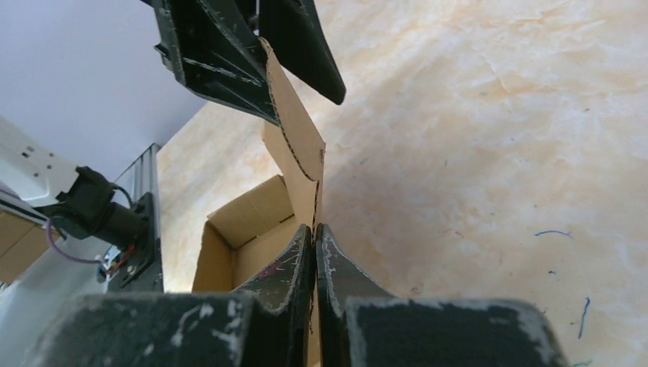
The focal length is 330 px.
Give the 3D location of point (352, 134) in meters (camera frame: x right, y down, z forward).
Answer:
(0.034, -0.061, 0.395)

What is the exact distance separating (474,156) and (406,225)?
84mm

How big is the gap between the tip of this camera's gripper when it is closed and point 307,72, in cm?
12.0

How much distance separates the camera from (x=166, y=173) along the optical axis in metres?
0.662

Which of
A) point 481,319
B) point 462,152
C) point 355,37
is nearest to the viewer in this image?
point 481,319

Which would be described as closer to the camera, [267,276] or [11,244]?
[267,276]

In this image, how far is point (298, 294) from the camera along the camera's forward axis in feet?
0.248

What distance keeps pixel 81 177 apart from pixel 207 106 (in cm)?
32.0

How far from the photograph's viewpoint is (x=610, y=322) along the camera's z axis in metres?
0.182

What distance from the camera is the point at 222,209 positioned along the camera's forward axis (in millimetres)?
347

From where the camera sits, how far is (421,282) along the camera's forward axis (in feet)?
0.832

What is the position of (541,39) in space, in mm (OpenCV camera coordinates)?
(208, -140, 313)

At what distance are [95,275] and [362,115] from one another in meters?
0.541

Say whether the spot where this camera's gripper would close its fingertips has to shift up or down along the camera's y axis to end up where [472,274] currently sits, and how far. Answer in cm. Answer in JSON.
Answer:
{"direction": "down", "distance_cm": 4.3}

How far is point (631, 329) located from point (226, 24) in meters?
0.265

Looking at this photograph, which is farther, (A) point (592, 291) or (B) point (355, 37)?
(B) point (355, 37)

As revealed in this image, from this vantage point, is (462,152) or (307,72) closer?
(307,72)

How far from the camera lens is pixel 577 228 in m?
0.214

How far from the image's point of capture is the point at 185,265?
0.448 meters

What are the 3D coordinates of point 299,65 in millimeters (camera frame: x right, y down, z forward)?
(-17, -81, 221)

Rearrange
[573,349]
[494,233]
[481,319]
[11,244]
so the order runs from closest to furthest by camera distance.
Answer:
[481,319] < [573,349] < [494,233] < [11,244]

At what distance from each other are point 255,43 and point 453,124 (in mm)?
217

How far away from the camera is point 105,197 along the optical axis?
0.504 m

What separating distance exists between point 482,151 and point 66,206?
531 mm

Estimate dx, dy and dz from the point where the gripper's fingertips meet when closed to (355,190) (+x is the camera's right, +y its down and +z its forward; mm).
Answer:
(37, -15, 195)

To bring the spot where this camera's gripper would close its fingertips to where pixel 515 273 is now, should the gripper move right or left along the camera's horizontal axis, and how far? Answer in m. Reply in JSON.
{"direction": "right", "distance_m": 0.133}

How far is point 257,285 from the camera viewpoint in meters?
0.081
